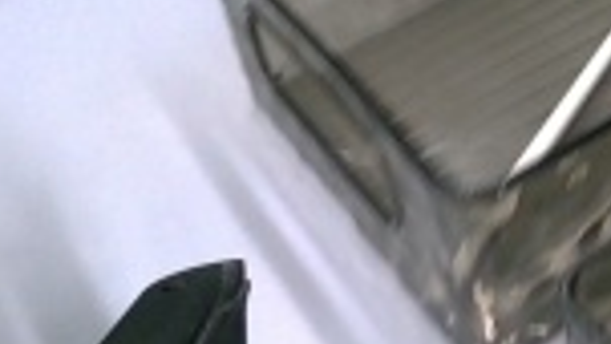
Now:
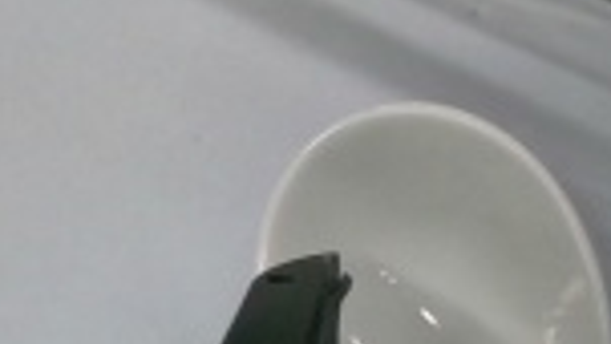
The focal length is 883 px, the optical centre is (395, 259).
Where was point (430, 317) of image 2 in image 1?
out of view
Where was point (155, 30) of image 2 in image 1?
out of view
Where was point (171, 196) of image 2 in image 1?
out of view
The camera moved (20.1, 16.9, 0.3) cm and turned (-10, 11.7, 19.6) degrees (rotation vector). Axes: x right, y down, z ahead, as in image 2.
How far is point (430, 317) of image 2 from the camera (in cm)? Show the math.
Same point in image 1: out of view, so can't triangulate
Depth ~ 10.1 cm
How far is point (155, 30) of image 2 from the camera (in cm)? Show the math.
Same point in image 1: out of view, so can't triangulate
Depth ~ 15.1 cm
